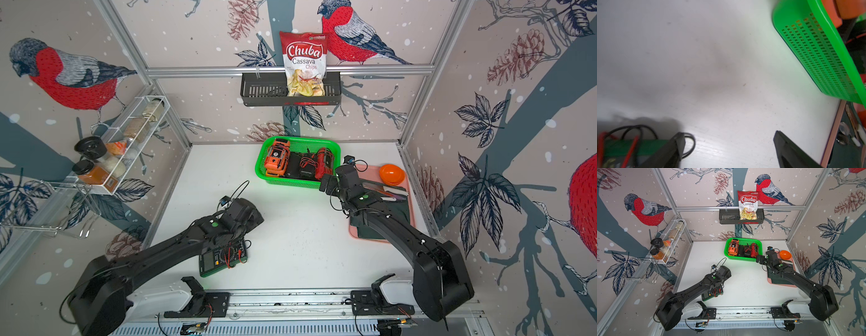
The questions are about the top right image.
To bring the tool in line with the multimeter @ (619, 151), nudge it left.
